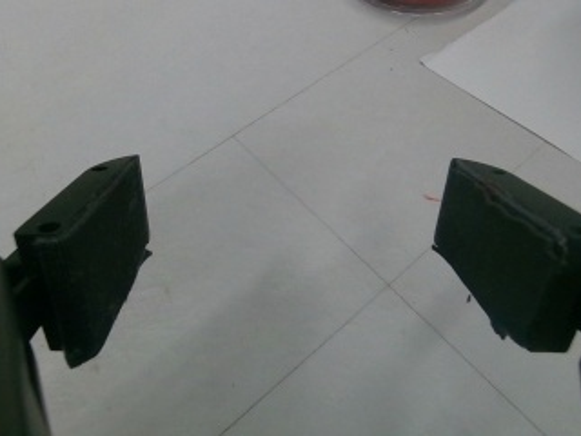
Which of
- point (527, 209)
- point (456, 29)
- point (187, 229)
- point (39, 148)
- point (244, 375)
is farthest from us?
point (456, 29)

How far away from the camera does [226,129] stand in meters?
0.177

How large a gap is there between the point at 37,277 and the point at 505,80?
203mm

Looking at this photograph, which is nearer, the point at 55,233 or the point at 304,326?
the point at 55,233

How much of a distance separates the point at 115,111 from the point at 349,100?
11.2 centimetres

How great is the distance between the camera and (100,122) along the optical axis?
0.594 ft

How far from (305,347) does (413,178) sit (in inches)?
3.15

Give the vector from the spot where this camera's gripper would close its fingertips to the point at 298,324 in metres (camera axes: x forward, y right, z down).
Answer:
(0.025, 0.004, 0.040)

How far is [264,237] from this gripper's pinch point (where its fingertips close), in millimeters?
44

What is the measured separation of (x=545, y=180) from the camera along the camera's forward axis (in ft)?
0.526

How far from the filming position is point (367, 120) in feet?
0.583

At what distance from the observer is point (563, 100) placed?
0.181 meters

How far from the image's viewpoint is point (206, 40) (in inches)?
8.24

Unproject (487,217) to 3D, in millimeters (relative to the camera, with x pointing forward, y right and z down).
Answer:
(72, 35, 0)

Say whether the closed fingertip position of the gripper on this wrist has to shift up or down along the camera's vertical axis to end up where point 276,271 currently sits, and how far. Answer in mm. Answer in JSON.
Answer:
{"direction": "down", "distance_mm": 24}

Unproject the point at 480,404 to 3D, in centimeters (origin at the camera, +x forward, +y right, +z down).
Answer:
(12.0, 5.6, 5.5)

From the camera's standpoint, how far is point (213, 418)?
118mm

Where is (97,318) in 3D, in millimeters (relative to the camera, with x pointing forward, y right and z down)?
(76, -38, 20)

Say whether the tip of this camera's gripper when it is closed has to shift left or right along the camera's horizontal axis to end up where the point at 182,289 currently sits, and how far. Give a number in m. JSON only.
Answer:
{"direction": "left", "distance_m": 0.037}

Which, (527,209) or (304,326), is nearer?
(527,209)

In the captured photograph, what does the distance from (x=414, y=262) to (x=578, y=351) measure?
2.11 inches

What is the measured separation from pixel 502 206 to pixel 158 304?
0.112 metres

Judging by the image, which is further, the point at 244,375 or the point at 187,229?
the point at 187,229

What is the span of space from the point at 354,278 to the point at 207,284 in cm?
5.2

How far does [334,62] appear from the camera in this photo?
19.8 centimetres

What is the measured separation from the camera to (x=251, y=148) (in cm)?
17.1

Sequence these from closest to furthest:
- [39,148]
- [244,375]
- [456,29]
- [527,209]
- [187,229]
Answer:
[527,209] → [244,375] → [187,229] → [39,148] → [456,29]
